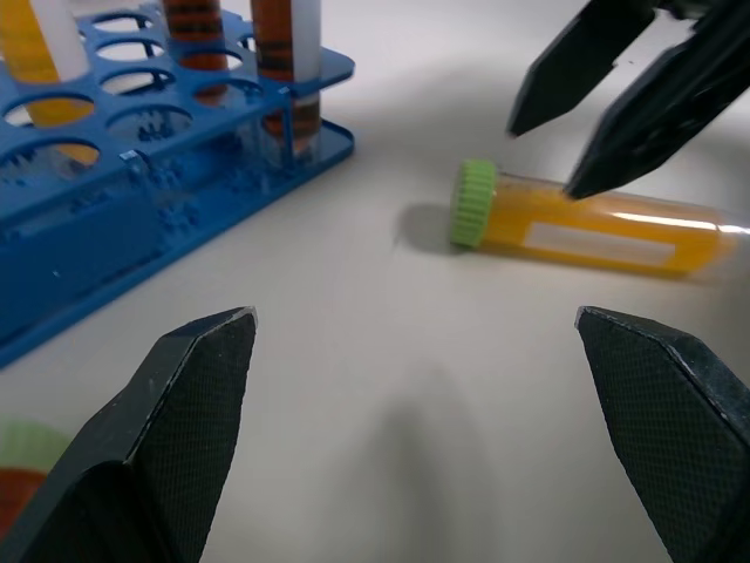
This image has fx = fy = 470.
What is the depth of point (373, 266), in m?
0.180
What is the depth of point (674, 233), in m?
0.175
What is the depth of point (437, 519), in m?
0.112
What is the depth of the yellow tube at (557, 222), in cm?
18.3
